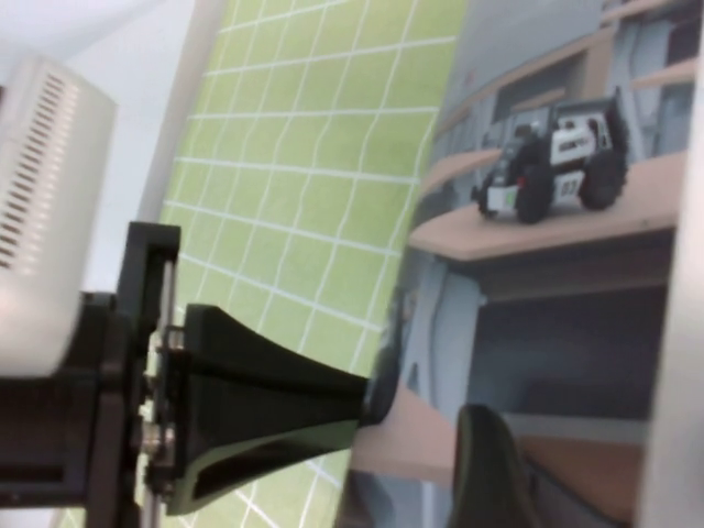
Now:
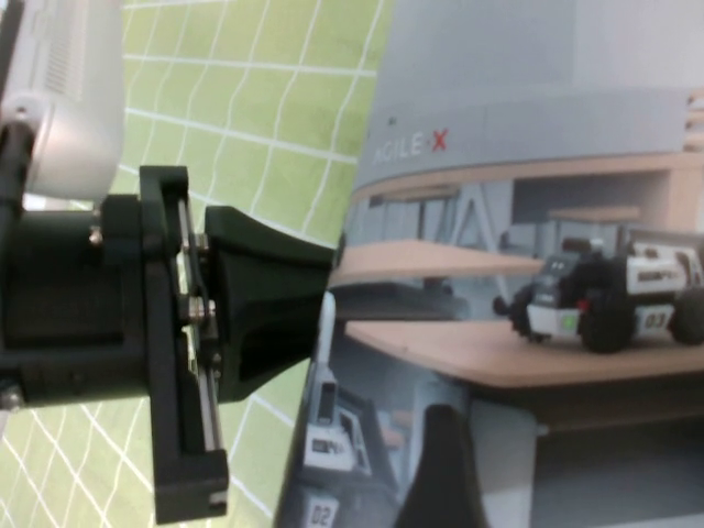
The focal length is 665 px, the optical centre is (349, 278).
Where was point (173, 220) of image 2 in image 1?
moved
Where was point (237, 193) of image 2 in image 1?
[323, 222]
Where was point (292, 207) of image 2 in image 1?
[377, 228]
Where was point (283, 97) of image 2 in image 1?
[366, 136]
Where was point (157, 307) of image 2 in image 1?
moved
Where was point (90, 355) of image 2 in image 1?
moved
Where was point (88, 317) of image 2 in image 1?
moved
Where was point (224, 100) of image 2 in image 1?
[309, 144]
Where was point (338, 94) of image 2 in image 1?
[419, 128]
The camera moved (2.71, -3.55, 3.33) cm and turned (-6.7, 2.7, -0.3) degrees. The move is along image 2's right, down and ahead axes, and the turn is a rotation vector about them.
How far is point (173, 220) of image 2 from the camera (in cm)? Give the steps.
Same point in image 1: it moved, so can't triangulate
Depth ≈ 23.4 cm
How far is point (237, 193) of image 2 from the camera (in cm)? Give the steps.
Same point in image 1: (323, 222)
Lens distortion: small
Corrected for the turn = (323, 222) rotated by (6.7, -2.7, 0.3) degrees = (291, 142)
Shift in x = 291 - 237 = 54 px
Pixels from centre = 291 - 349 = -58 px
Depth = (focal length * move right - pixels from centre * move ahead) / shift = (665 * 2.71 - (-58) * 3.33) / 54 = (1802.15 - (-193.14)) / 54 = 1995.29 / 54 = 36.9 cm
